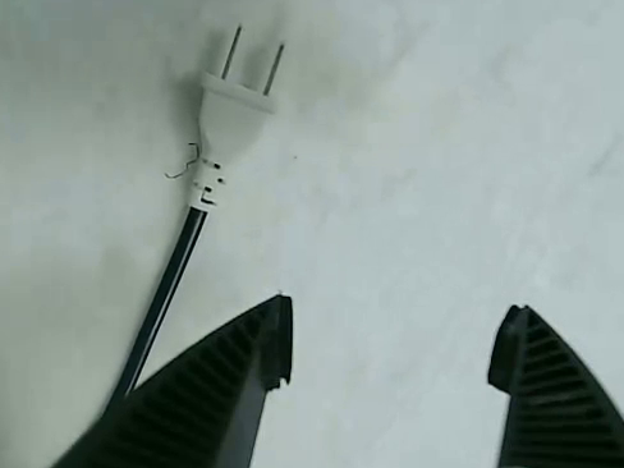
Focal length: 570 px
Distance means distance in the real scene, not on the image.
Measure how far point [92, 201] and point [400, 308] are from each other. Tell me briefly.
Straight-line distance, point [92, 201] to point [400, 308]: 10.4 cm.

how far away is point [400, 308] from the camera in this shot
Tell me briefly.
Point [400, 308] lies at roughly 19.6 cm from the camera.

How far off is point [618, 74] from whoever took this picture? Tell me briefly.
Point [618, 74] sits 19.5 cm from the camera.

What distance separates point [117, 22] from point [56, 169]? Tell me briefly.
As the crow flies, point [117, 22] to point [56, 169] is 4.6 cm.

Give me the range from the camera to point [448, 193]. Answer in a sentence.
Relative to the camera, point [448, 193] sits at a depth of 19.2 cm.

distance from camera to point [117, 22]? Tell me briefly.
The depth of point [117, 22] is 16.7 cm.

